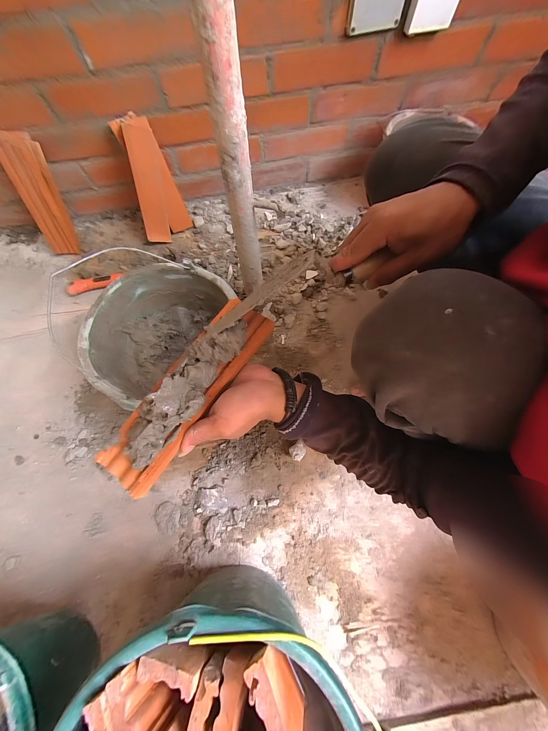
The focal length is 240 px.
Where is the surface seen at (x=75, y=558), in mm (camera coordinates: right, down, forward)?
(-371, 362, 442)

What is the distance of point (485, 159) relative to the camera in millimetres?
200

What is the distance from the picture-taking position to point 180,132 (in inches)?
23.01

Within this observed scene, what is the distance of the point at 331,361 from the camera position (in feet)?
1.82

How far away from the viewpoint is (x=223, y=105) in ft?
0.87

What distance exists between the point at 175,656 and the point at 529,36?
124.6 centimetres

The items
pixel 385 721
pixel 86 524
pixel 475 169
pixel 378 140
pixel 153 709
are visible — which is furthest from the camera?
pixel 378 140

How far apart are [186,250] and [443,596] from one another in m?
0.95

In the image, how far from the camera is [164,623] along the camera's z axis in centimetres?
24.0

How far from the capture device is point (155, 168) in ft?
1.94

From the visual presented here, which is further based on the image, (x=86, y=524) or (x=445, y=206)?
(x=86, y=524)

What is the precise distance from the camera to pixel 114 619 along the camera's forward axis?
412 millimetres

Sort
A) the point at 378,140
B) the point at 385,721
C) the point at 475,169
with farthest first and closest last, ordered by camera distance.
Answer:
the point at 378,140, the point at 385,721, the point at 475,169

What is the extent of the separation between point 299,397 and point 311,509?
31.6 centimetres

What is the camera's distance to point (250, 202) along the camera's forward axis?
372 mm

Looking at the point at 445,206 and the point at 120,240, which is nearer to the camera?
the point at 445,206

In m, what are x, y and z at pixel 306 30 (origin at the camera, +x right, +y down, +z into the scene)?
(0.064, -0.661, 0.467)

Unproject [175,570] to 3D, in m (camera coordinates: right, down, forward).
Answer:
(-0.181, 0.376, 0.433)

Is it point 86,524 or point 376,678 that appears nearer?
point 376,678

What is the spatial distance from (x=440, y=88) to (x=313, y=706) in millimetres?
1184

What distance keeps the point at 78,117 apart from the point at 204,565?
3.219 ft

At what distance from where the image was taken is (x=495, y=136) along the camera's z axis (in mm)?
210

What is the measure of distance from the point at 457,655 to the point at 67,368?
935mm
